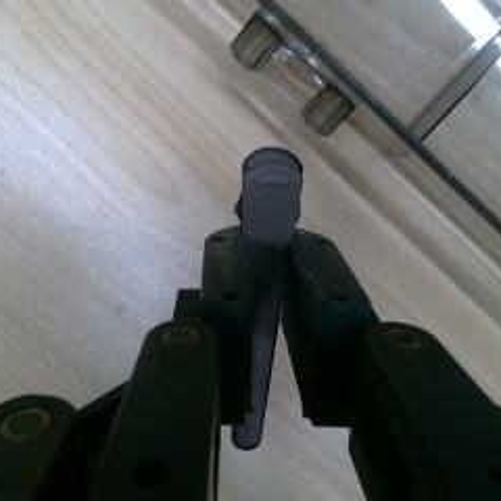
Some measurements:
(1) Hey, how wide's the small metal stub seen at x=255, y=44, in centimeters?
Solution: ~1.1 centimeters
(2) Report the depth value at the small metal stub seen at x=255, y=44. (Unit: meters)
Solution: ~0.112 meters
